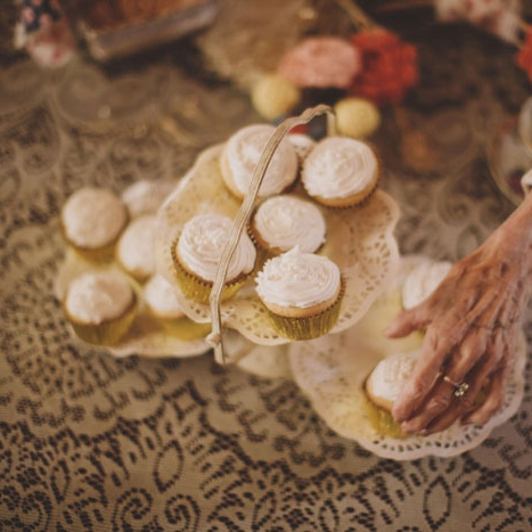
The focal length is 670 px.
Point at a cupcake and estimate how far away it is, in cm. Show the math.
Position in the image: (301, 294)
Edges: (279, 255), (324, 334)
Size in the image = sqrt((324 - 279)^2 + (334 - 255)^2) = 91 px
Physical size: about 7.2 cm
Depth = focal length * physical size / size in the image = 670 * 7.2 / 91 = 53.0 cm
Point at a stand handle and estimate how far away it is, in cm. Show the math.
Position in the image: (245, 215)
Edges: (206, 341), (309, 108)
Size in the image = sqrt((309 - 206)^2 + (341 - 108)^2) = 255 px
Physical size: about 18.8 cm
Depth = focal length * physical size / size in the image = 670 * 18.8 / 255 = 49.4 cm
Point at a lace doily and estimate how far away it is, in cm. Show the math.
Position in the image: (343, 246)
Edges: (158, 228), (395, 267)
Size in the image = sqrt((395 - 158)^2 + (267 - 228)^2) = 240 px
Physical size: about 21.1 cm
Depth = focal length * physical size / size in the image = 670 * 21.1 / 240 = 58.9 cm
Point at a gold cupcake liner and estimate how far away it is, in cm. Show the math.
Position in the image: (309, 321)
Edges: (278, 332), (341, 307)
Size in the image = sqrt((341 - 278)^2 + (332 - 307)^2) = 68 px
Physical size: about 5.5 cm
Depth = focal length * physical size / size in the image = 670 * 5.5 / 68 = 54.2 cm
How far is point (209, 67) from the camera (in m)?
0.904
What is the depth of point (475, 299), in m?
0.570
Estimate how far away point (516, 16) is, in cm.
81.9
